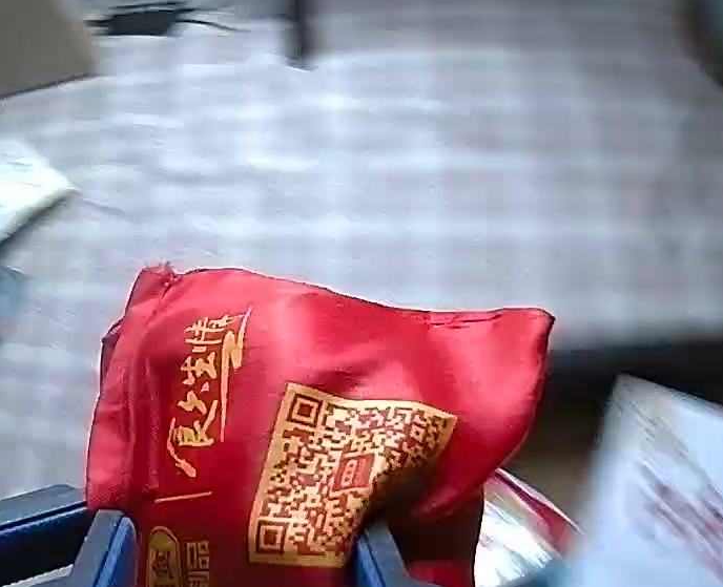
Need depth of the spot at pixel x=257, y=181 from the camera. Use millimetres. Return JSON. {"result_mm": 356}
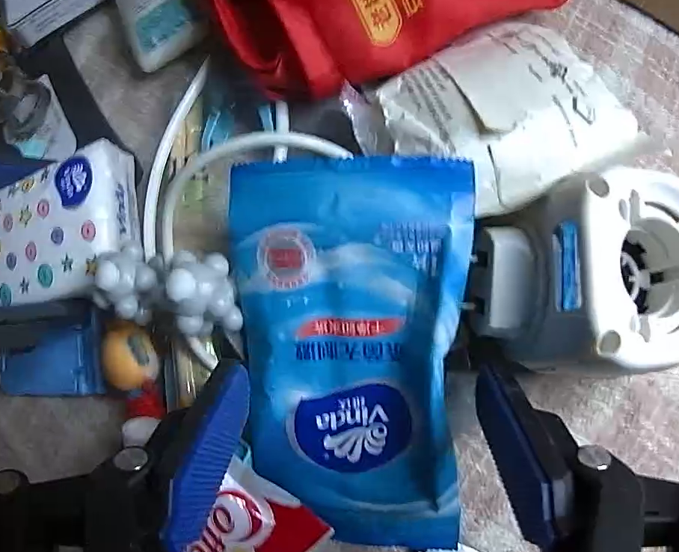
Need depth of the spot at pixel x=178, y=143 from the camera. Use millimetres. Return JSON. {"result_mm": 163}
